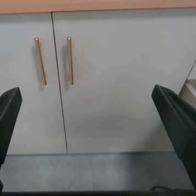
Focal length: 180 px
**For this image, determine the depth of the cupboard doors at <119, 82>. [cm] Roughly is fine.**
Roughly 56 cm from the viewpoint.

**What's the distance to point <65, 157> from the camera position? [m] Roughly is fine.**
About 0.90 m from the camera.

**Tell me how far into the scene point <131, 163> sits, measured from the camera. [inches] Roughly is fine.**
Depth: 36 in.

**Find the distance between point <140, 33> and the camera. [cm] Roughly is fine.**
46 cm, roughly.

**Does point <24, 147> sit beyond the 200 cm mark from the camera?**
no

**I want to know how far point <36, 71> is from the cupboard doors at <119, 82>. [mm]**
My estimate is 252 mm.

